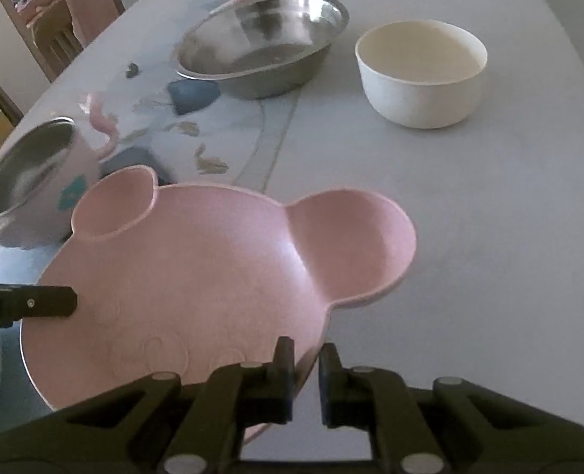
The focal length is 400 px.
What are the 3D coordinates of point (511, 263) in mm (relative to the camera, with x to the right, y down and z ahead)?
(147, 17, 240)

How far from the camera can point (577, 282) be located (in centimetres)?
22.0

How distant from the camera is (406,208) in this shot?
28.3 cm

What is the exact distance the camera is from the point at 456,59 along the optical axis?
12.73 inches

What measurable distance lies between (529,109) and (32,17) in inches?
156.30

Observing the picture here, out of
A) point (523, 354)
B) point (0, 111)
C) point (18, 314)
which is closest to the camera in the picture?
point (18, 314)

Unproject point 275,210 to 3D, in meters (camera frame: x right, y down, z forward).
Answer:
(-0.008, -0.014, 0.203)

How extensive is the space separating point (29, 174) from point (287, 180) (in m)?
0.28

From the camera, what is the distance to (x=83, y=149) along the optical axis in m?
0.32

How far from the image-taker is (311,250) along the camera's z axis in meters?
0.19

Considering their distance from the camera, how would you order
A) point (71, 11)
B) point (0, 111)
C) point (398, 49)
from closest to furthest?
point (398, 49)
point (71, 11)
point (0, 111)

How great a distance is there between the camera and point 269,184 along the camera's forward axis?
0.33 m

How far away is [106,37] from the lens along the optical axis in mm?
648

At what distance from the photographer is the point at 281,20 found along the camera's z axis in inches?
16.58

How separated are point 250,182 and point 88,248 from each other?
152 millimetres

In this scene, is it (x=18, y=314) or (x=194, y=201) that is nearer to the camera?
(x=18, y=314)

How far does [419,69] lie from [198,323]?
306 millimetres

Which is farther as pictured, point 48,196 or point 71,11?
point 71,11

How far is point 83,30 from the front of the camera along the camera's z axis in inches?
41.08

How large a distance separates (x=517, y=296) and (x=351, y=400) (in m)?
0.19

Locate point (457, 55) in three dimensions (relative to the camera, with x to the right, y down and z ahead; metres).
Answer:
(0.149, -0.168, 0.319)

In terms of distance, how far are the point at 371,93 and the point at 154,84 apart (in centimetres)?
29.9

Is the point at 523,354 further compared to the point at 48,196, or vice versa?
the point at 48,196
